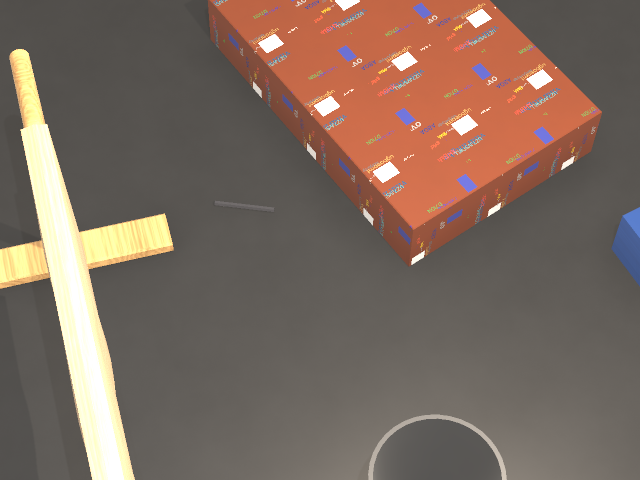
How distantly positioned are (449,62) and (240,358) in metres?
0.29

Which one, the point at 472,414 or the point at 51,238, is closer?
the point at 51,238

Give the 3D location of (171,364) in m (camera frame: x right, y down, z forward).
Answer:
(-0.111, 0.093, 1.142)

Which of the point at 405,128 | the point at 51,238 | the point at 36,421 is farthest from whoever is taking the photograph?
the point at 405,128

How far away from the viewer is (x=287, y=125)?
1.25 meters

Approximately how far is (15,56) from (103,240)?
246mm

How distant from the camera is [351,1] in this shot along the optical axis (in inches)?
49.43

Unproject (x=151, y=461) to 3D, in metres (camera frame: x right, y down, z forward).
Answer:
(-0.121, 0.159, 1.101)

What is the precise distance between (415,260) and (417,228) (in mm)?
49

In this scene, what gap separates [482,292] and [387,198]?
0.11 metres

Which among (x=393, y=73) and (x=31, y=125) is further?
(x=393, y=73)

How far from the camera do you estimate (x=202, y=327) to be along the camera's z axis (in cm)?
115.9

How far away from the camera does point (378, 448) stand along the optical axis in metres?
0.98

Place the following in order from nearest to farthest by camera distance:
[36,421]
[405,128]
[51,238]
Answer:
1. [51,238]
2. [36,421]
3. [405,128]

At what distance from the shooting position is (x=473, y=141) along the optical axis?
3.884 feet

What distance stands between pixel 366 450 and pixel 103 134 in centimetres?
34.9

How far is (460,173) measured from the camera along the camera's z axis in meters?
1.17

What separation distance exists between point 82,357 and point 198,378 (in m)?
0.29

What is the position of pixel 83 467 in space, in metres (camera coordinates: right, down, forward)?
(-0.170, 0.163, 1.098)

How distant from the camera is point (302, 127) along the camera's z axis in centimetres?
122.7

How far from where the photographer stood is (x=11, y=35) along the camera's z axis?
1303 mm

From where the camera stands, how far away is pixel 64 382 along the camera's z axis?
1133 mm
